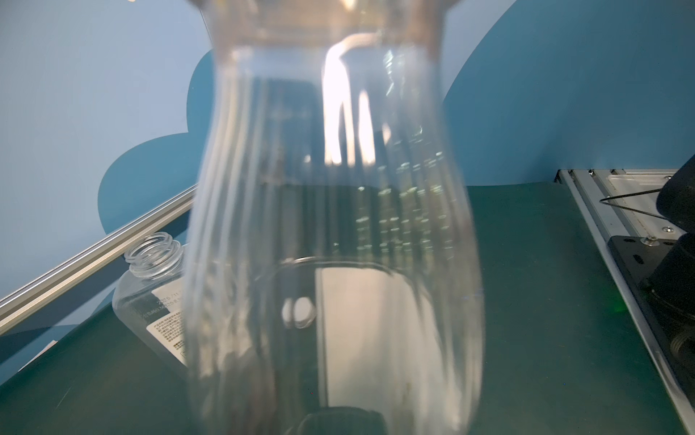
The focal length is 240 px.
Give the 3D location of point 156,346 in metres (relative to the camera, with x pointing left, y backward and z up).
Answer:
(0.149, -0.194, -0.083)

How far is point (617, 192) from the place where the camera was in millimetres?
387

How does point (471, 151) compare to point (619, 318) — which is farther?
point (471, 151)

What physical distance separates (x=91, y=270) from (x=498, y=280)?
0.59 metres

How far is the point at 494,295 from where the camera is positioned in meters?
0.29

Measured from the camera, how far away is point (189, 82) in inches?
19.71

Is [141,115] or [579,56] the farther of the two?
[141,115]

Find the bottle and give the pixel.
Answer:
[330,226]

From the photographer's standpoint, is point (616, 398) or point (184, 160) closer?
point (616, 398)

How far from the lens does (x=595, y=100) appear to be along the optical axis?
38.6cm

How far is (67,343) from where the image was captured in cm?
34.3

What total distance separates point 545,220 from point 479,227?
0.315ft

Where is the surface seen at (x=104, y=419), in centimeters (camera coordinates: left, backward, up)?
(25.3, -25.5, -18.0)

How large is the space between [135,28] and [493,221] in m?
0.66

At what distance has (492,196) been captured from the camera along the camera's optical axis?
0.45m

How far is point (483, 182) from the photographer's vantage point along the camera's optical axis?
1.646 feet

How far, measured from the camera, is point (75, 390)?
0.940 feet

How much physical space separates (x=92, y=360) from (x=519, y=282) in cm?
54.9
